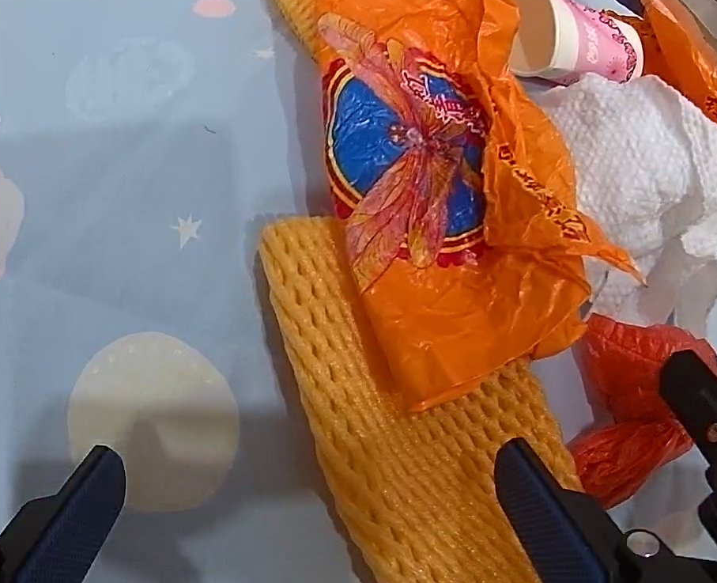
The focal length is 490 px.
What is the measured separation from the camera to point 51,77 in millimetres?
152

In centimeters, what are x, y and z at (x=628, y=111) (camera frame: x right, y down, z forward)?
(10.9, -7.1, 16.3)

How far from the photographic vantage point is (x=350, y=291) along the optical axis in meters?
0.126

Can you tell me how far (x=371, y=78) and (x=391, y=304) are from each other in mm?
72

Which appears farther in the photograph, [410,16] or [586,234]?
[410,16]

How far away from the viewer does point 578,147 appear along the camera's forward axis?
0.172 meters

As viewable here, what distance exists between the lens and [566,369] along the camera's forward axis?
170 millimetres

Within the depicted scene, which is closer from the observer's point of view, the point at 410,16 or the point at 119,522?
the point at 119,522

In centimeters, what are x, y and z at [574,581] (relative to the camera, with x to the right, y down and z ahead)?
(4.0, 5.0, 6.9)

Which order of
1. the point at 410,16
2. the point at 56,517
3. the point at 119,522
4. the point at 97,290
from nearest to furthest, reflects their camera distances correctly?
the point at 56,517, the point at 119,522, the point at 97,290, the point at 410,16

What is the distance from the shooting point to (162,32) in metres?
0.176

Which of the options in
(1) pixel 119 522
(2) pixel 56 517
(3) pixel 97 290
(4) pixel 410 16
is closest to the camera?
(2) pixel 56 517

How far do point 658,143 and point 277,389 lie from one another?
0.166m

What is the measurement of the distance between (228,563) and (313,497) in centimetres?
3.0

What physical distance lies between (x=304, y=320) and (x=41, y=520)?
77mm

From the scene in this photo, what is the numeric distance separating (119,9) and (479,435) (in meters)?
0.224

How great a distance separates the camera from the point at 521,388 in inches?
5.21

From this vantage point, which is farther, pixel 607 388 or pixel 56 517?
pixel 607 388

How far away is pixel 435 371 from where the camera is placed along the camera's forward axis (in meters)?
0.115

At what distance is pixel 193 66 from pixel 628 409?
21.1 cm

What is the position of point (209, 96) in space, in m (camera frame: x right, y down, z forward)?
(-0.055, -0.075, 0.168)

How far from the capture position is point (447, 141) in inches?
5.46

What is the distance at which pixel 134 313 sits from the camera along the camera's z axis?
13.0 centimetres
